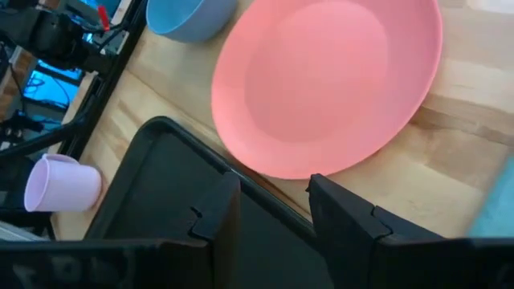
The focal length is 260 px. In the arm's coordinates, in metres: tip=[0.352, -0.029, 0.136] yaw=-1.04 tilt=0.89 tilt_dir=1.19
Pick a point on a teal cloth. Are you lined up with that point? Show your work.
Teal cloth: at (493, 225)
Where the gripper would land if it went straight down: (377, 208)
Offset right in the image ≈ 0.074 m
Offset up in the image ≈ -0.014 m
Image right, in the arm's axes = (cos(yaw), sin(yaw)) = (cos(-1.04), sin(-1.04)) = (0.506, -0.862)
Image up, in the arm's axes = (-sin(yaw), cos(yaw)) = (0.862, 0.506)
Move = offset right · image right + offset up · image up = 0.074 · (0.506, -0.862) + (-0.014) · (0.862, 0.506) = (0.025, -0.071) m
Target = tip + move = (0.352, -0.029) + (0.025, -0.071) = (0.377, -0.100) m
Distance to move = √(0.025² + (-0.071)²) = 0.075 m
Lined up (within 0.02 m)? 0.075 ≥ 0.02, so no
